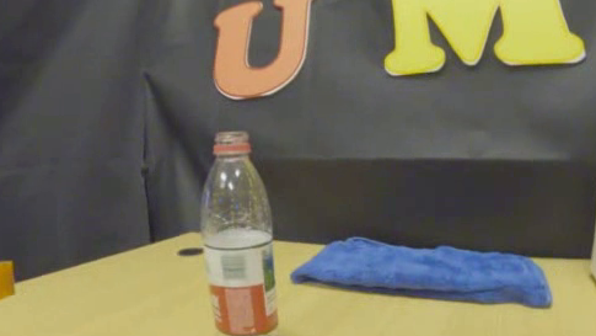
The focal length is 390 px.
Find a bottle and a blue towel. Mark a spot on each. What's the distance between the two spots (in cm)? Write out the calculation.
Bottle: at (237, 217), depth: about 30.2 cm
Blue towel: at (445, 272), depth: about 51.4 cm
Gap in the image plane: about 25.1 cm
Depth gap = 51.4 - 30.2 = 21.2 cm
Total distance = sqrt(gap in the image plane^2 + depth gap^2) = sqrt(25.1^2 + 21.2^2) = 32.9 cm
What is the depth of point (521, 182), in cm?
57.1
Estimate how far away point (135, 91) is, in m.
0.975
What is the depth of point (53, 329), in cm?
38.7
